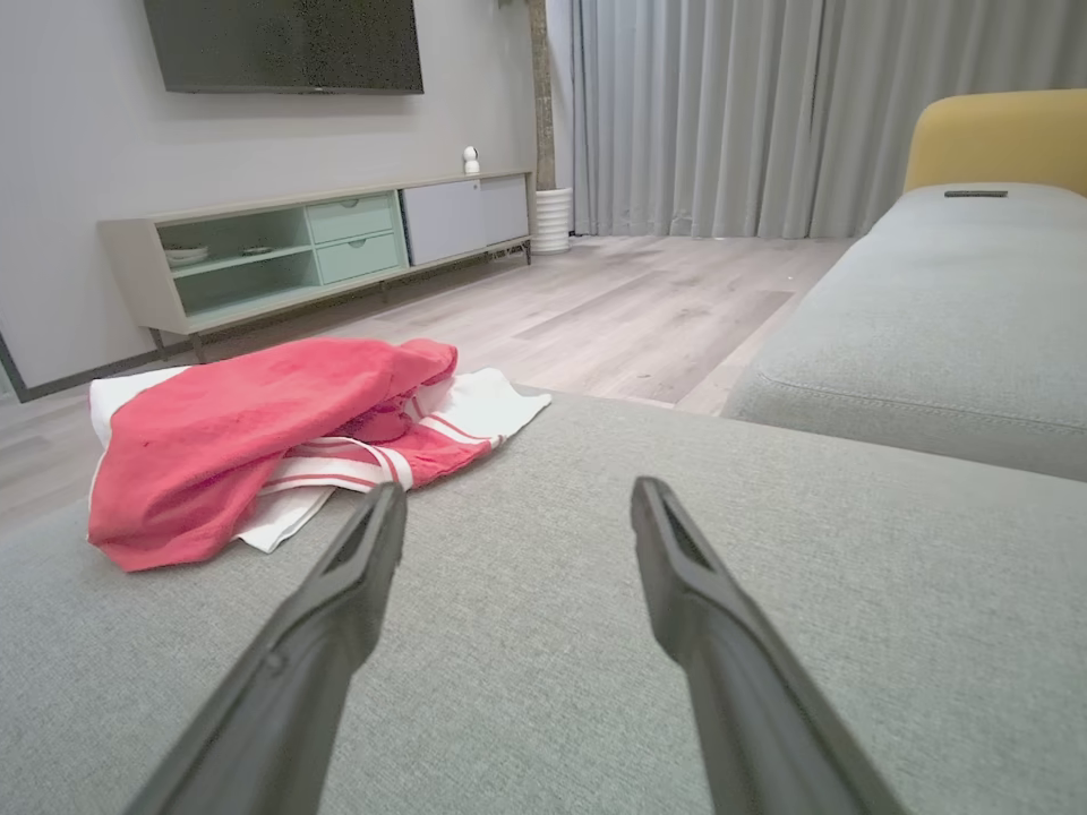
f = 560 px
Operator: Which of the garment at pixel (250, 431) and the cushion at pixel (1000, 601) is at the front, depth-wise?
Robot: cushion
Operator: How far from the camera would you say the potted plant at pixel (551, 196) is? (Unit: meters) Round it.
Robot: 3.38
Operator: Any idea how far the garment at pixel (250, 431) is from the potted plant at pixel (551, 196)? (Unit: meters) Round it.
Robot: 3.43
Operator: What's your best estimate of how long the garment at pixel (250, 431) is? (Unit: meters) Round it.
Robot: 0.32
